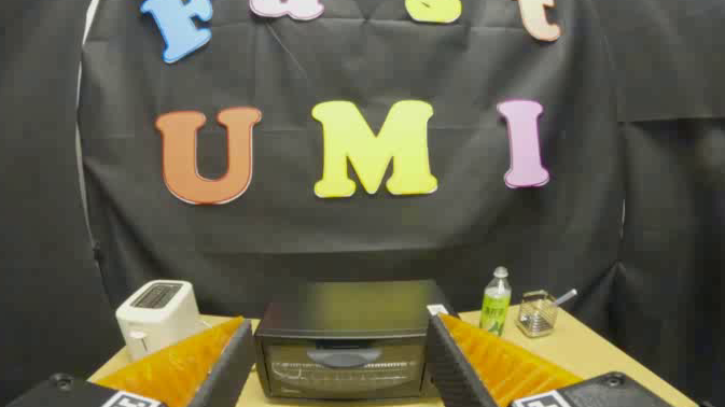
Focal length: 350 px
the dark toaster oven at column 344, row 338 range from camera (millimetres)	493
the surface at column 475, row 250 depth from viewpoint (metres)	0.983
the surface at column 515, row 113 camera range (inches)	37.1
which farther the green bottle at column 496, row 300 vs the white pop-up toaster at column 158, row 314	green bottle
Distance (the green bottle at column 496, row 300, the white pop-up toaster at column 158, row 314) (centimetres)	69.4
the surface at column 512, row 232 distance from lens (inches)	39.0
